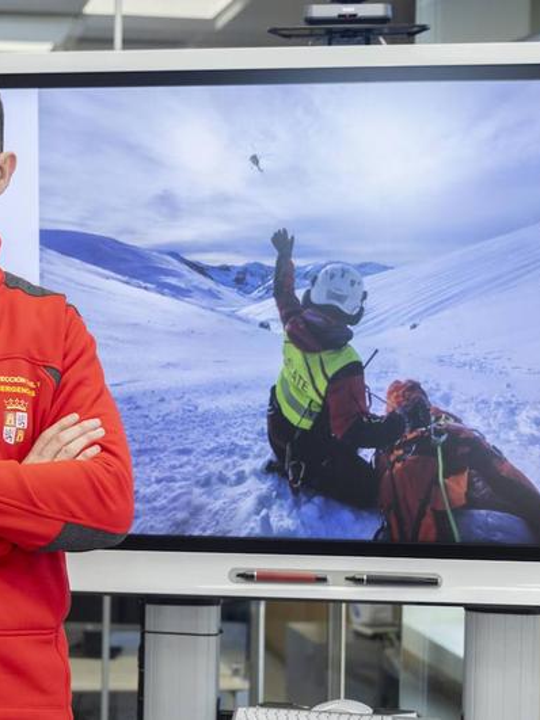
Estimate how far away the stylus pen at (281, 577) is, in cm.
228.1
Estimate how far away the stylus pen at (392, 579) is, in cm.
226.2
